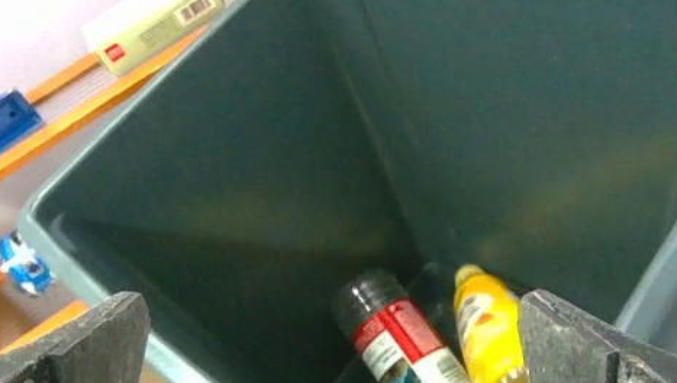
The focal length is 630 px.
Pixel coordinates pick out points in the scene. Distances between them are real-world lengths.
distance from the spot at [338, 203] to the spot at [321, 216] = 2 cm
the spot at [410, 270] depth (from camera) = 61 cm
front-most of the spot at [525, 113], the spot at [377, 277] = The spot at [525, 113]
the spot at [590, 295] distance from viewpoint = 48 cm
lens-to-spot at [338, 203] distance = 52 cm
